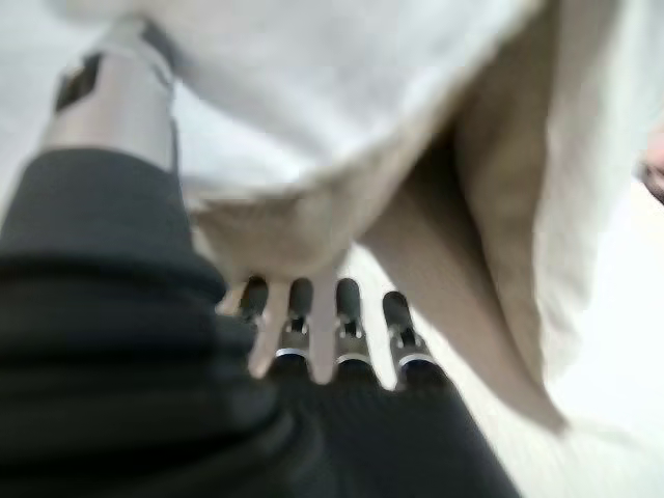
What's the depth of point (409,356) in this frame?
[A] 10.2 cm
[B] 17.8 cm

[A]

how far away is point (449,435) from the camera in this shot
[A] 27.1 cm
[B] 52.4 cm
[C] 14.0 cm
[D] 7.3 cm

[D]

Need the camera-distance difference: point (413,400) minus point (194,424).
[A] 1.4 cm
[B] 3.1 cm

[B]

Estimate the camera's range to point (440,454).
[A] 3.1 cm
[B] 1.4 cm
[C] 6.7 cm

[C]

Which object has the greater depth, point (206,398) or point (422,409)?
[A] point (206,398)
[B] point (422,409)

[B]

